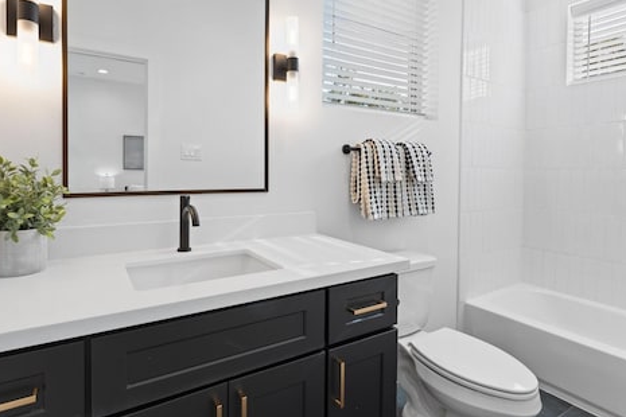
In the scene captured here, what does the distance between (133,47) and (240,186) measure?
650 millimetres

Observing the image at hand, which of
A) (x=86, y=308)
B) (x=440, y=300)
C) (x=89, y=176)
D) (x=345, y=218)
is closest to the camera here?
(x=86, y=308)

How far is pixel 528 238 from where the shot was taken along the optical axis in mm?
2861

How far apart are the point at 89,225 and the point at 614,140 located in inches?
113

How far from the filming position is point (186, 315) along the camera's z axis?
0.87 m

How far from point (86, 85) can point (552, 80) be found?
2.85 m

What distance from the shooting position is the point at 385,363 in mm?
1282

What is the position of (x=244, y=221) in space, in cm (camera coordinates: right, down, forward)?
(-29, 5, 154)

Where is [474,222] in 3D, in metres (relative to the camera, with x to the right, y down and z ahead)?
(1.03, 0.08, 2.52)

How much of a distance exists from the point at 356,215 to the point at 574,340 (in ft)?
4.24

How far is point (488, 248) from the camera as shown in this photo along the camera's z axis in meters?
2.63

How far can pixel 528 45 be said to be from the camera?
8.98ft

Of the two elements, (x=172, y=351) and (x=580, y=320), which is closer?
(x=172, y=351)

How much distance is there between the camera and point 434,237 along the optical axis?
230 cm

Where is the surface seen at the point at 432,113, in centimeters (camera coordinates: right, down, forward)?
(70, -57, 224)

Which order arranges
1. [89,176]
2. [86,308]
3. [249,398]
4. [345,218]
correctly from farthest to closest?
[345,218]
[89,176]
[249,398]
[86,308]

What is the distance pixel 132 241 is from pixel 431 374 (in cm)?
130

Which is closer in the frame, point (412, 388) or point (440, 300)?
point (412, 388)

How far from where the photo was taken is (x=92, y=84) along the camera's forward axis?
1.19m

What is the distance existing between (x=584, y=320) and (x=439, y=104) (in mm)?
1638

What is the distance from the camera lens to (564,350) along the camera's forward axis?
2.11 meters

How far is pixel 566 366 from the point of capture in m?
2.12

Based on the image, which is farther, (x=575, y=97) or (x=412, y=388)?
(x=575, y=97)
